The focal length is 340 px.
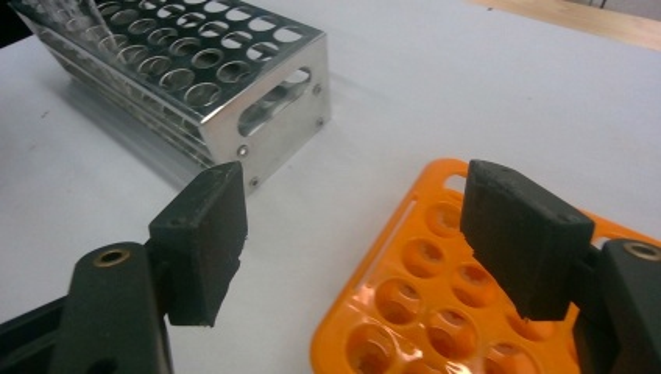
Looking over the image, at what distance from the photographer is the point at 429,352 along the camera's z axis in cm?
12.4

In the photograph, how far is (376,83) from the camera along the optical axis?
293 millimetres

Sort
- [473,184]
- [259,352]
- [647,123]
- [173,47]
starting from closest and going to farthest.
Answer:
[473,184] < [259,352] < [173,47] < [647,123]

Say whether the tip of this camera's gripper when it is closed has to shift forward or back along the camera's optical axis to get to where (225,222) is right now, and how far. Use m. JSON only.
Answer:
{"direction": "back", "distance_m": 0.028}

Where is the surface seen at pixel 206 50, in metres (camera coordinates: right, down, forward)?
(-0.076, -0.083, 0.206)

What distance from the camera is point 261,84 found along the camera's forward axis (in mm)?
189

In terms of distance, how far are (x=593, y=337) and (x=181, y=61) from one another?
0.22 metres

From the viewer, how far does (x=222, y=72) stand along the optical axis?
19.3cm

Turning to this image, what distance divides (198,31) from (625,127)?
1.006 ft

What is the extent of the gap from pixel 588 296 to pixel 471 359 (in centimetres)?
6.8

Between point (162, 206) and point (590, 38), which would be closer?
point (162, 206)

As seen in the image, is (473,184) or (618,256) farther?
(473,184)

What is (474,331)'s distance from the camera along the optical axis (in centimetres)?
12.7

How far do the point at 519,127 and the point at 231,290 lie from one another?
23.1cm

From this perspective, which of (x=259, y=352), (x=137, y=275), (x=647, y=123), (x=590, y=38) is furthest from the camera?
(x=590, y=38)

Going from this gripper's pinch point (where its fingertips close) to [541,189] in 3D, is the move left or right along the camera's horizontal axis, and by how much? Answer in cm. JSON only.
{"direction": "right", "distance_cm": 4.2}

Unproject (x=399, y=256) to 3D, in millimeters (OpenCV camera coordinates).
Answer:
(30, 30, 147)

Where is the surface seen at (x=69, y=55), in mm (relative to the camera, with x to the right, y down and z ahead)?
(-208, -105, 269)

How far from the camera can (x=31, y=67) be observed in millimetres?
341

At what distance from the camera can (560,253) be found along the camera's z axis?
70 millimetres

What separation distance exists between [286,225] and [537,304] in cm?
16.0

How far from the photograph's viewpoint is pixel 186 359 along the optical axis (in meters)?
0.17

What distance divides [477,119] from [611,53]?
0.15 meters

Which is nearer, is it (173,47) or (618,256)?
(618,256)

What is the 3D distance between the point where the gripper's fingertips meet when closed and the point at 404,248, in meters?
0.05

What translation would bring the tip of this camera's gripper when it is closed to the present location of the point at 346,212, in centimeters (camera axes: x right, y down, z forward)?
(0.2, 1.0, 10.7)

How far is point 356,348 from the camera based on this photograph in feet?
0.42
